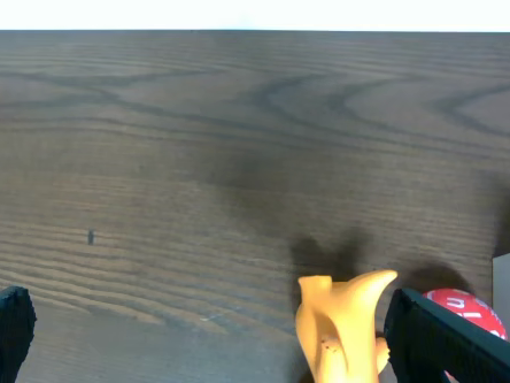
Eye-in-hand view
Would moving the yellow toy a bit to the right, as the camera sees it, bring it sideways closer to the red lettered ball?
yes
After a horizontal mirror of the image, is the yellow toy found to the right or left of the red lettered ball?
right
